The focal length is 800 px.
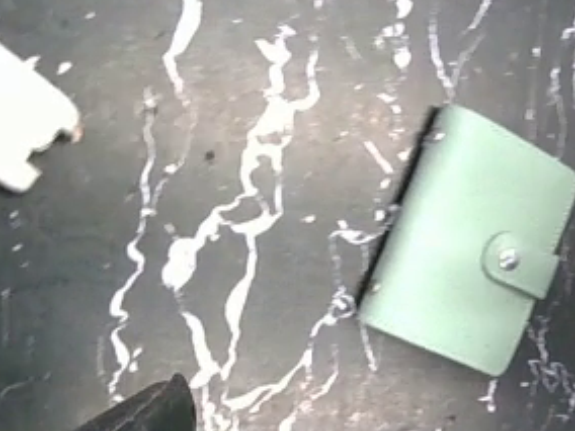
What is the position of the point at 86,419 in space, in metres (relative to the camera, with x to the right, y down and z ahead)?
(-0.080, 0.082, 0.324)

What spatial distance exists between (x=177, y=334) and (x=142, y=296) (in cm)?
2.1

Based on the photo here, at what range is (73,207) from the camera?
0.322m

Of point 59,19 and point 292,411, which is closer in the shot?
point 59,19

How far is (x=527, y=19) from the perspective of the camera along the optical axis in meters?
0.370

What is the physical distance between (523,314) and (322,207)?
10.7 centimetres

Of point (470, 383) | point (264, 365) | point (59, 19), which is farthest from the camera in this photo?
point (470, 383)

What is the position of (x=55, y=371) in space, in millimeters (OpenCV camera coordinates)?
(-90, 62, 321)

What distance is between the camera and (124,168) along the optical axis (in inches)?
12.84

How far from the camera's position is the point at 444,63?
359 mm

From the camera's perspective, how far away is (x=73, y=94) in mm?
321

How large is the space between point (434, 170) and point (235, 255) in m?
0.093

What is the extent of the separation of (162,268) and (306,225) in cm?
6.3

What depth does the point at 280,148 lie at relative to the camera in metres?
0.342

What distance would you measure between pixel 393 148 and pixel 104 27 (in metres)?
0.127

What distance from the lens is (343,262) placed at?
0.349 metres

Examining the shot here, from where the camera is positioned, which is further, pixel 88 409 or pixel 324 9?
pixel 324 9

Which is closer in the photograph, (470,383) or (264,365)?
(264,365)

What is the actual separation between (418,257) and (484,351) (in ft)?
0.181

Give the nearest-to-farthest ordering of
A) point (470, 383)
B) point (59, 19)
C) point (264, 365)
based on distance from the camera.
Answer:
point (59, 19), point (264, 365), point (470, 383)

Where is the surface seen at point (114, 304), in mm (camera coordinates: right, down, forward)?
(-68, 36, 326)

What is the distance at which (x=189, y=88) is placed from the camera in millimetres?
332

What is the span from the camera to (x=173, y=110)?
33.0 centimetres
